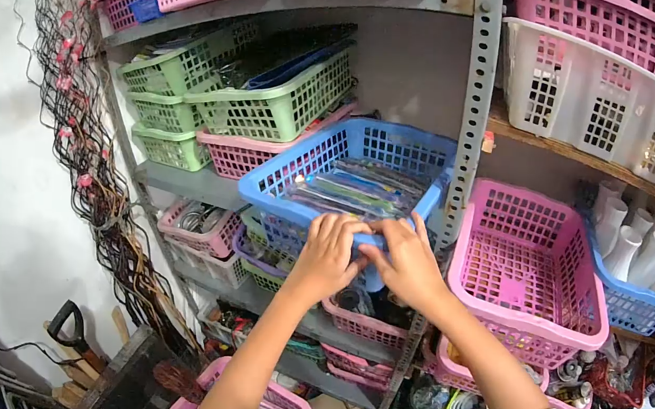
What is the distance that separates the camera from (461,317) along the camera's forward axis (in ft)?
1.128

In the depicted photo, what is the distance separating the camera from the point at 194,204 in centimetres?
109.4

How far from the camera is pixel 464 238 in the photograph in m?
0.534

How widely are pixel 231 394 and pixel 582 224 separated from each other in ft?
2.612

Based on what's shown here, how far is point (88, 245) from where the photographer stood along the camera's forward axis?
812mm

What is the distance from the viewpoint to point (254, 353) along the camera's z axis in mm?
385

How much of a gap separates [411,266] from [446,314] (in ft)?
0.233

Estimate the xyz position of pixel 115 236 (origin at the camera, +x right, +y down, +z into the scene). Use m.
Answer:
(-0.695, 0.090, 0.893)

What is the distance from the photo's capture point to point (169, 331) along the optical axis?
3.844 ft

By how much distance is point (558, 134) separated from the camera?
0.390m

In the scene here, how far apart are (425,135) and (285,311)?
52.7cm

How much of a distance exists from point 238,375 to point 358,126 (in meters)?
0.619

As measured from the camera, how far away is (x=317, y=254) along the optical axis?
42.0 cm

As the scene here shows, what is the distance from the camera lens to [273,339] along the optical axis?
0.392m

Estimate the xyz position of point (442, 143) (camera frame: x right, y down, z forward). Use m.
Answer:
(0.266, -0.146, 0.710)

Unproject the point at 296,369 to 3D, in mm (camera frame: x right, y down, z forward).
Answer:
(-133, 726, 1295)

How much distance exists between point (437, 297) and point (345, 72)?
672mm

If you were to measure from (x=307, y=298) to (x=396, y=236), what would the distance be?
0.140 m
